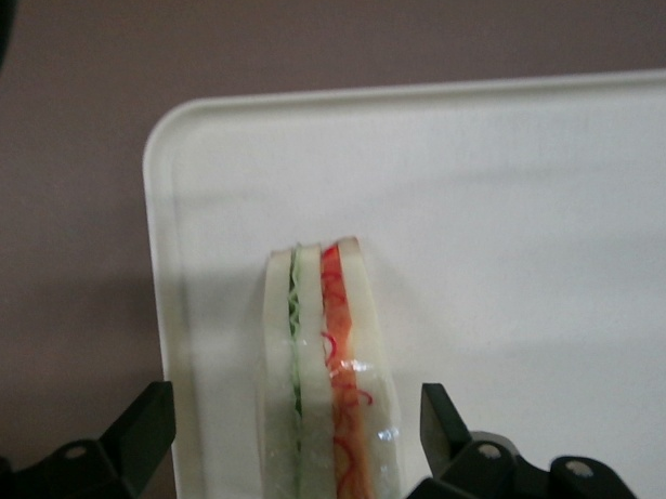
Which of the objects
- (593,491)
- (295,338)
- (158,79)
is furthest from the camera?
(158,79)

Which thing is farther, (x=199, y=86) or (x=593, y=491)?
(x=199, y=86)

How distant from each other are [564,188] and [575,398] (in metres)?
0.116

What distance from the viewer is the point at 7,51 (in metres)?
0.217

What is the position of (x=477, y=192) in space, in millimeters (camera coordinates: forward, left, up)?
(223, -76, 30)

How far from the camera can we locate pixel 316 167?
0.221 m

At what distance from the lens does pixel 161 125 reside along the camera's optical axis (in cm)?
21.3

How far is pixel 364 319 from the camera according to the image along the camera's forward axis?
174 mm

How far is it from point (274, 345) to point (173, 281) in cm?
8.8

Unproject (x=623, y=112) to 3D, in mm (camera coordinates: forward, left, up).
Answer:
(223, -154, 73)

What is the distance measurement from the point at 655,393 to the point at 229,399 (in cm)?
23.6

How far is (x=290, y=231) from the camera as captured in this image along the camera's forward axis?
0.729 ft

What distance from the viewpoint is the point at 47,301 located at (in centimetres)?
22.4

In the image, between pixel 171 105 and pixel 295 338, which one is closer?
pixel 295 338

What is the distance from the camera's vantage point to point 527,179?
224mm

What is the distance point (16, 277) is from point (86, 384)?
0.224 ft

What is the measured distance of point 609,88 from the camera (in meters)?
0.222

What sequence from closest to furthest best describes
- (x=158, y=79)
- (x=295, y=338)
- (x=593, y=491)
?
1. (x=593, y=491)
2. (x=295, y=338)
3. (x=158, y=79)

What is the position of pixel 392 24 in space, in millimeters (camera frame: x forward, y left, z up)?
(219, -31, 117)

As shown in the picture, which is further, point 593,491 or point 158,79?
point 158,79

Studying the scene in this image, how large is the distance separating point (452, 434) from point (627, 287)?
0.573 ft

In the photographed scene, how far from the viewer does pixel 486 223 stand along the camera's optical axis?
8.84 inches

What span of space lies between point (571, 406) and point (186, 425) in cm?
21.2
